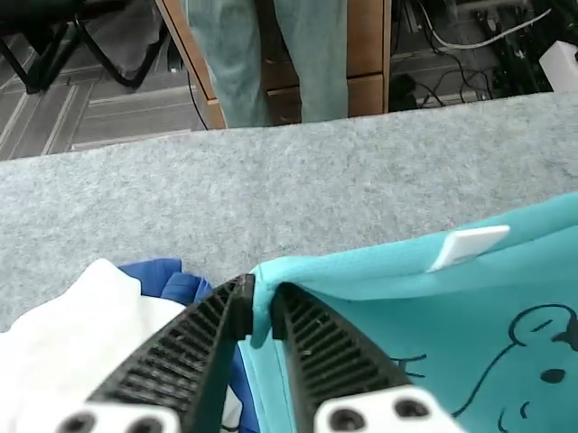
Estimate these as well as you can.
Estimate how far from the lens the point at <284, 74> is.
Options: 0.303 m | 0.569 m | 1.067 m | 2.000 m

1.067 m

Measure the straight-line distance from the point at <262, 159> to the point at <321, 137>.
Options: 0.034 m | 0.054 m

0.054 m

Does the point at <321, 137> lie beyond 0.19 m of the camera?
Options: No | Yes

Yes

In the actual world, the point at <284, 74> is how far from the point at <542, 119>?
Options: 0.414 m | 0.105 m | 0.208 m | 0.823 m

0.823 m

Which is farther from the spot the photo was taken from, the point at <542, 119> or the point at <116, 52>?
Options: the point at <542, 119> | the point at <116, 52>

the point at <116, 52>

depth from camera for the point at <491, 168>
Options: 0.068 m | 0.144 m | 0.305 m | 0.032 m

0.305 m

